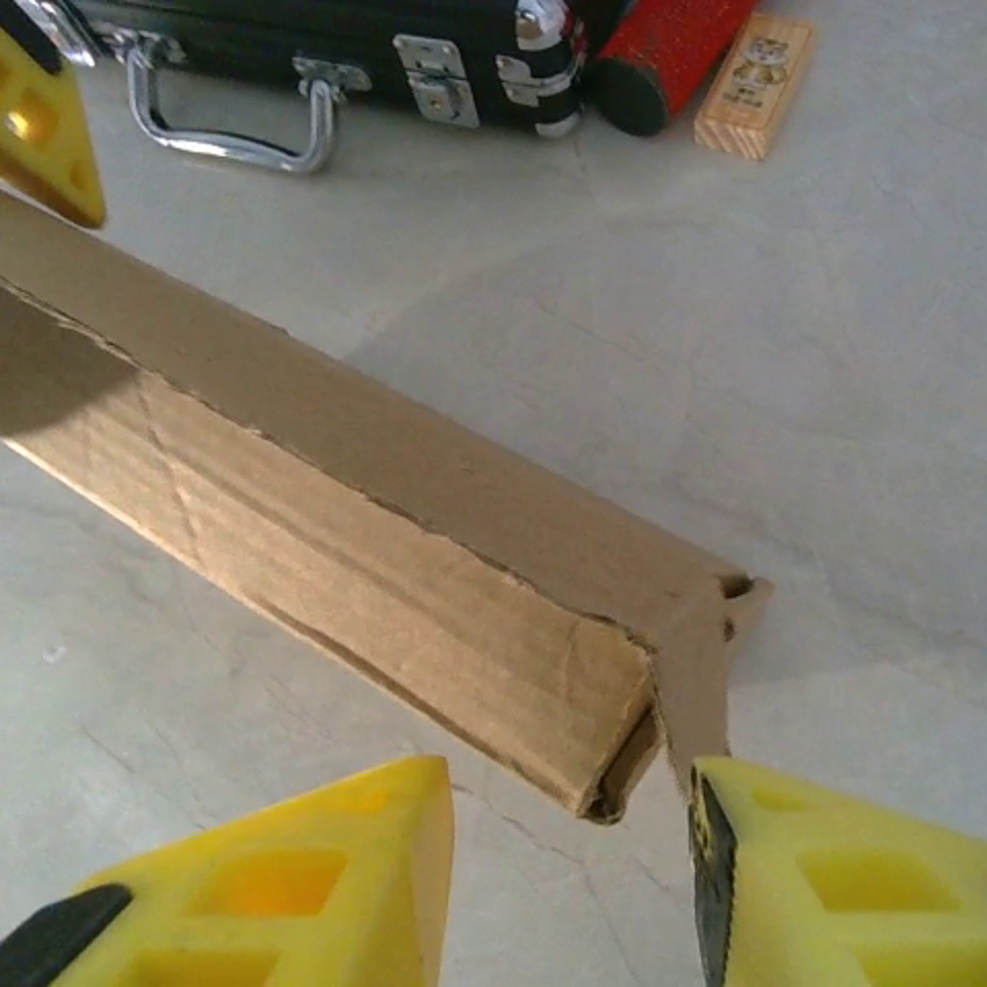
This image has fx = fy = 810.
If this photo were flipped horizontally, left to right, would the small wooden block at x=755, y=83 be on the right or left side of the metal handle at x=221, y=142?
left
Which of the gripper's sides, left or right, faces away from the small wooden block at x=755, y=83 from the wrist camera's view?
left
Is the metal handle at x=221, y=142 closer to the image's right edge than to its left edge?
no
